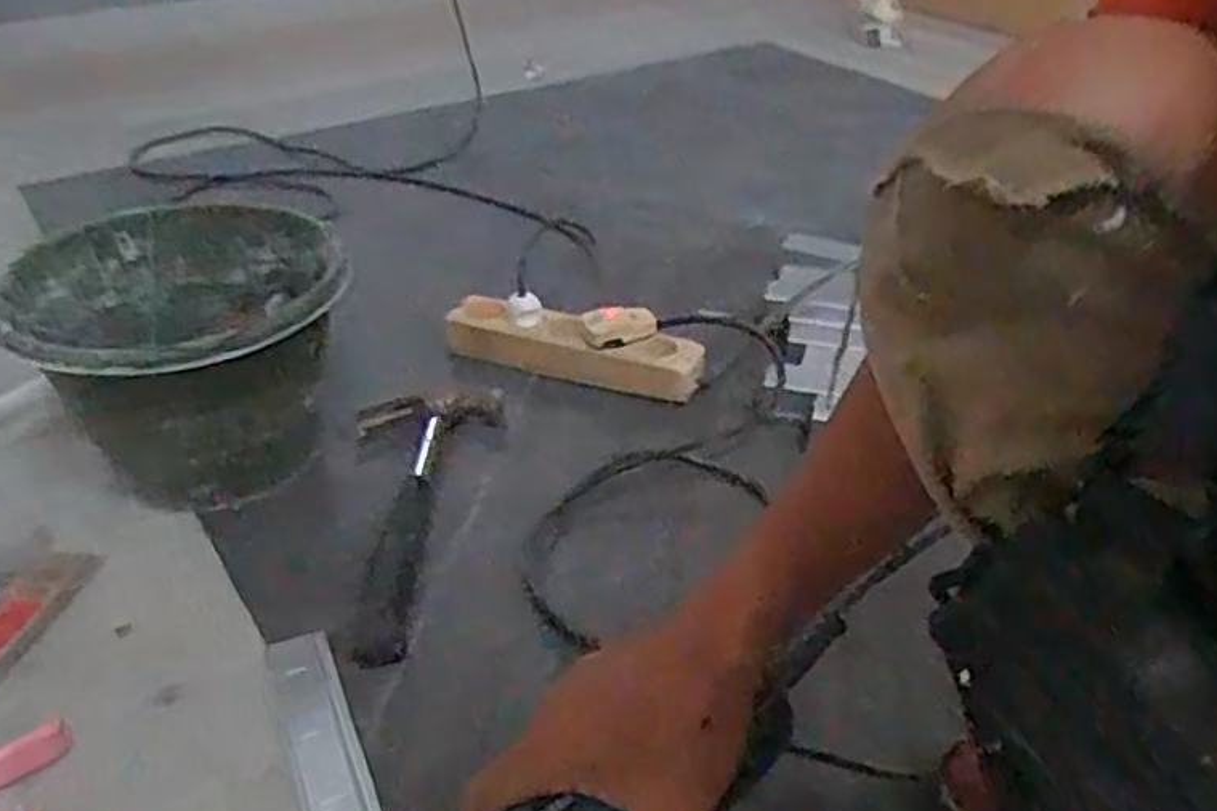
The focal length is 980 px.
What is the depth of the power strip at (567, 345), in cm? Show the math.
Edges: (444, 319), (704, 374)
Actual size ~ 24.8 cm
Size in pixels = sqrt((704 - 444)**2 + (374 - 319)**2) = 266 px
Distance = focal length * actual size / size in pixels = 980 * 24.8 / 266 = 91.4 cm
